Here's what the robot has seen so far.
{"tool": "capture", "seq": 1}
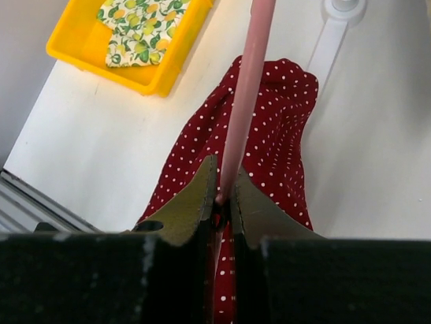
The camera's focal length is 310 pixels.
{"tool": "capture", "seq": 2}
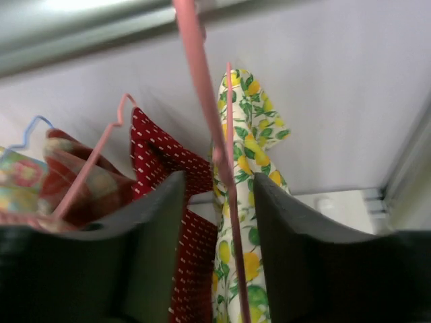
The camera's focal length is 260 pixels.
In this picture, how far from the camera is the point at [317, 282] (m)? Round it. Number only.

0.06

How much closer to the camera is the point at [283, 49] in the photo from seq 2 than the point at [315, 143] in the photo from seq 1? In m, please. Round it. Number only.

0.15

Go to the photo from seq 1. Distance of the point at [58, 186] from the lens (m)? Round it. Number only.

0.54

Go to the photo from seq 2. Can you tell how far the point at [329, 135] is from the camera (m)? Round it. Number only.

0.39

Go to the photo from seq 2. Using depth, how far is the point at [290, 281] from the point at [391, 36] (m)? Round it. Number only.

0.31

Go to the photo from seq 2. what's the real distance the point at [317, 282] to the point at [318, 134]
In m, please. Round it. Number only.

0.36

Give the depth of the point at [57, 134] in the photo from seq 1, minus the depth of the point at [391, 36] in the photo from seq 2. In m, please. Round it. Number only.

0.29

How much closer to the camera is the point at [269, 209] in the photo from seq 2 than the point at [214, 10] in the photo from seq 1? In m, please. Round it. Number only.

0.42

